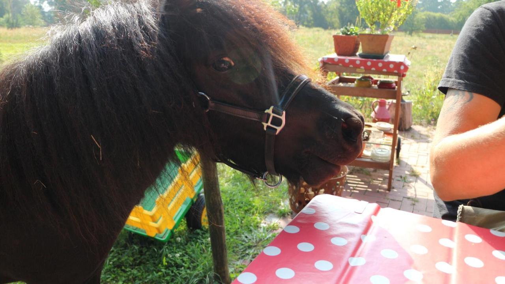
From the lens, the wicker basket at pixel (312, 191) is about 2.5 meters away.
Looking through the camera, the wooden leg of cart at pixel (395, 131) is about 2.8 meters away.
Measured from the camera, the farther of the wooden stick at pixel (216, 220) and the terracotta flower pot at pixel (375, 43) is the terracotta flower pot.
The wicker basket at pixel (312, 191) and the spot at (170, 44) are 1.5 meters apart.
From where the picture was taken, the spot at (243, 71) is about 1.2 meters away.
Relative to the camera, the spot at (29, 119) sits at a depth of 1.2 meters.
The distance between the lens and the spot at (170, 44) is 1.2 meters.
